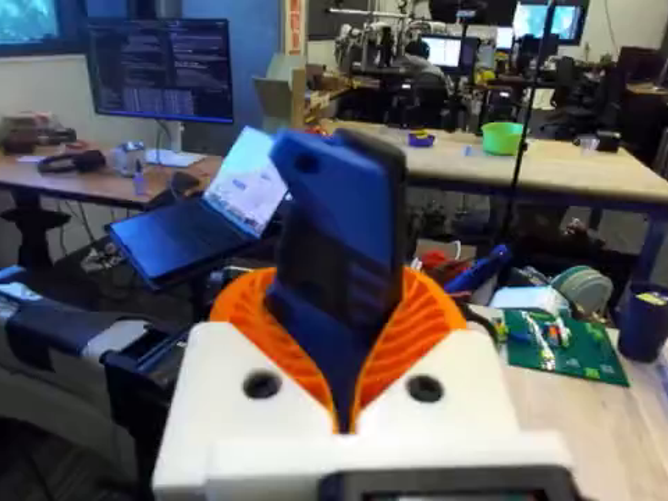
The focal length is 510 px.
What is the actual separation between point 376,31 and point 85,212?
11.584ft

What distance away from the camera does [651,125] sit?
5435 mm

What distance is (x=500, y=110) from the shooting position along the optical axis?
2.984 metres

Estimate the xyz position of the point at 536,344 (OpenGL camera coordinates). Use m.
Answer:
(0.313, -0.145, -0.794)

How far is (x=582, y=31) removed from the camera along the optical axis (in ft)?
20.071

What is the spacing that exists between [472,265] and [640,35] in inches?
253.17

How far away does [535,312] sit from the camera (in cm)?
86.2

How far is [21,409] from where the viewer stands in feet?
1.486

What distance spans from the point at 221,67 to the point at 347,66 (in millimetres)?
3331

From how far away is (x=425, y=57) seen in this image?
4918 millimetres

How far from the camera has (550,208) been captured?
8.453ft

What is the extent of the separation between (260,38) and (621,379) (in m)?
2.623

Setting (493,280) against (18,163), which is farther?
(18,163)

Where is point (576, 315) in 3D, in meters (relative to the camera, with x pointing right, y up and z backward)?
(0.453, -0.121, -0.958)

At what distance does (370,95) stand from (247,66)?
141.7cm

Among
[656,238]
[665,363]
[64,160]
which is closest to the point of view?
[665,363]

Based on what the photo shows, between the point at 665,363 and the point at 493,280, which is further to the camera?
the point at 493,280

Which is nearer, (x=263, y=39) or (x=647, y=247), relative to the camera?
(x=647, y=247)

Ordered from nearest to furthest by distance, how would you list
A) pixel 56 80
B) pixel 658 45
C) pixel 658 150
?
pixel 56 80 → pixel 658 150 → pixel 658 45

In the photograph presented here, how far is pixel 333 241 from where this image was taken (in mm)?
164

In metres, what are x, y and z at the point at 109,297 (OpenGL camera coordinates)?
(-1.077, -0.223, -2.430)

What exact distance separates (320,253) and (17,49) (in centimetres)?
270.1

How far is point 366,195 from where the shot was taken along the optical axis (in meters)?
0.157
